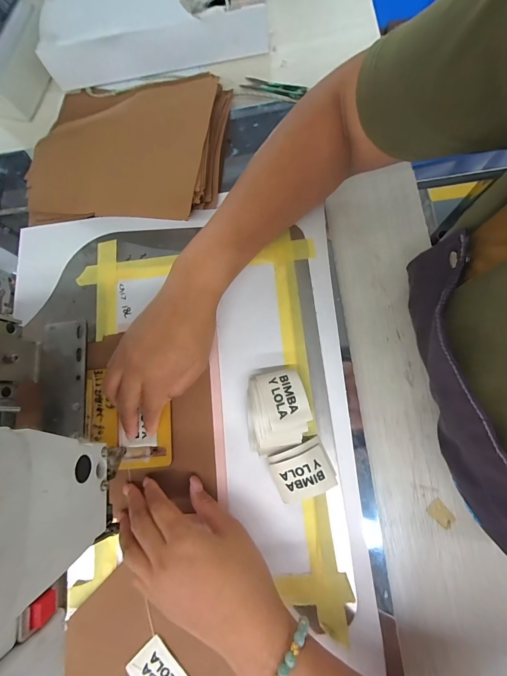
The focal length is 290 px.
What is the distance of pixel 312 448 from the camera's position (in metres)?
0.283

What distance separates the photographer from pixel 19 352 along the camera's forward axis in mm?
301

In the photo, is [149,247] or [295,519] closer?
[295,519]

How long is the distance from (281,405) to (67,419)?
22.1 centimetres

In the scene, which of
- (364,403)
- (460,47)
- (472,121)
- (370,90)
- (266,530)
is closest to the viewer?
(460,47)

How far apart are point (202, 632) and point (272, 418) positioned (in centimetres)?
16.3

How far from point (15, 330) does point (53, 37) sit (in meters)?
0.391

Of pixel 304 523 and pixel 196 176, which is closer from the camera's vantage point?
pixel 304 523

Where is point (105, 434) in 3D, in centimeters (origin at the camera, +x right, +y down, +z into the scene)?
(-15.7, 10.2, 31.1)

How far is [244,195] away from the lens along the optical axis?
261 millimetres

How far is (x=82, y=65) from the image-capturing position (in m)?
0.404

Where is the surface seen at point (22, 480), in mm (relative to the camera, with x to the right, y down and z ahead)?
(-122, 75, 154)

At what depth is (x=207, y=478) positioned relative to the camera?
0.979ft

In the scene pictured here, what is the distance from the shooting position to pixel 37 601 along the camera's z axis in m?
0.159

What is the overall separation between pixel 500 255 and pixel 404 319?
0.143 m

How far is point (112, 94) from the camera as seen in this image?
42.5cm

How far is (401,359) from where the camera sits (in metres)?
0.316

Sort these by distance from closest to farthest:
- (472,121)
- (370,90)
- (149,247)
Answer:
(472,121), (370,90), (149,247)

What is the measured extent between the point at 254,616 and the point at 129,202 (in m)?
0.410

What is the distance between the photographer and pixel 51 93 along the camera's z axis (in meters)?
0.430

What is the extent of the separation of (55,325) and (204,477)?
233 millimetres

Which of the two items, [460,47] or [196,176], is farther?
[196,176]

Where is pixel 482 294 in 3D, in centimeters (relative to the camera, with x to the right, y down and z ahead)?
(15.4, -2.9, 19.8)
